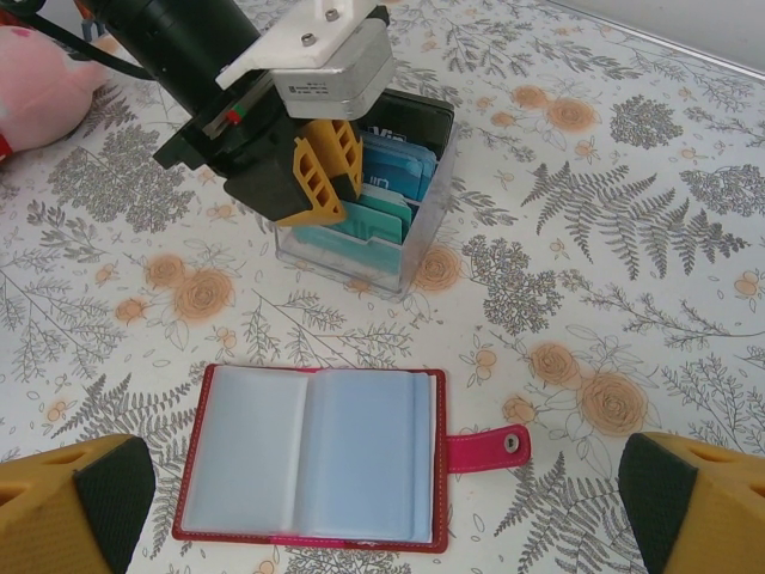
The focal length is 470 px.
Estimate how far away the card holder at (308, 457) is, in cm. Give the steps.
Physical size ~ 19.1 cm
Edges: (189, 449), (513, 465)
Apparent size = sqrt((513 - 189)**2 + (465 - 449)**2) = 324 px
Distance = focal length * physical size / apparent size = 470 * 19.1 / 324 = 27.7 cm
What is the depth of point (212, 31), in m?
0.219
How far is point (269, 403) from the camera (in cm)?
29.9
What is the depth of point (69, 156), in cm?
44.4
